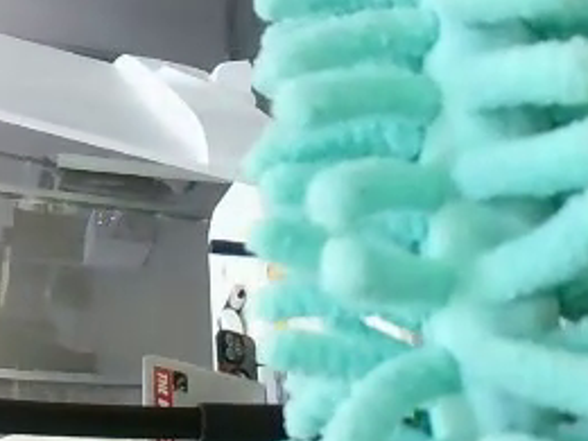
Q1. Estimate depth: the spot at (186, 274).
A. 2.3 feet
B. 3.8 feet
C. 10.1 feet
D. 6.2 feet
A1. C. 10.1 feet

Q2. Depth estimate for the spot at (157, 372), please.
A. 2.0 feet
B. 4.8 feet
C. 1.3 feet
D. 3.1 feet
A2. D. 3.1 feet

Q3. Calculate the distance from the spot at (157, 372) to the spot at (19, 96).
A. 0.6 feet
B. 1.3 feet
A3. B. 1.3 feet

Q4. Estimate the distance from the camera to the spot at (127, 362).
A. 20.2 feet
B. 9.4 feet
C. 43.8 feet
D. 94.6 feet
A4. B. 9.4 feet

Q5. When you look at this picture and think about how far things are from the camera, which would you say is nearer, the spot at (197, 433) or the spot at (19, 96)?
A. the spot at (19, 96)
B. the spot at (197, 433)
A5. B. the spot at (197, 433)

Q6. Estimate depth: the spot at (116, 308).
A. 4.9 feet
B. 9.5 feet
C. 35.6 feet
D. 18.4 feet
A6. B. 9.5 feet

